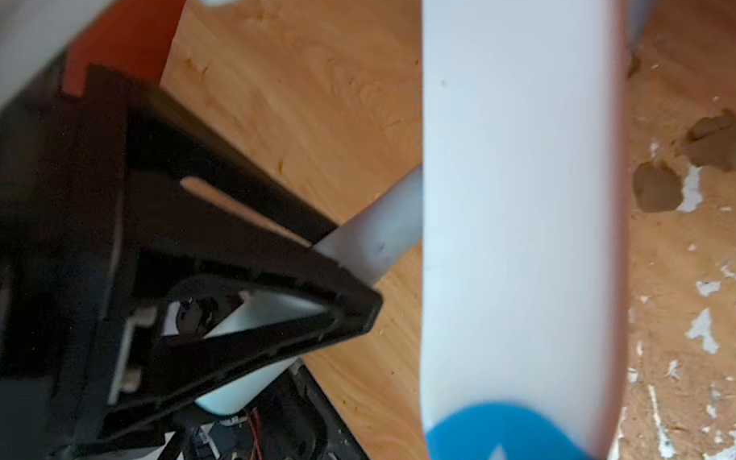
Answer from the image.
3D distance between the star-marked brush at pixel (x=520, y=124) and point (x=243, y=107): 16.9 in
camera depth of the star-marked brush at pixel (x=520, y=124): 2.7 in
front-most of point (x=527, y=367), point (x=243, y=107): point (x=527, y=367)
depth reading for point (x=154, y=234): 5.4 in
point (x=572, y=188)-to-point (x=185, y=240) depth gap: 3.0 in
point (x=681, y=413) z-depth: 8.0 in
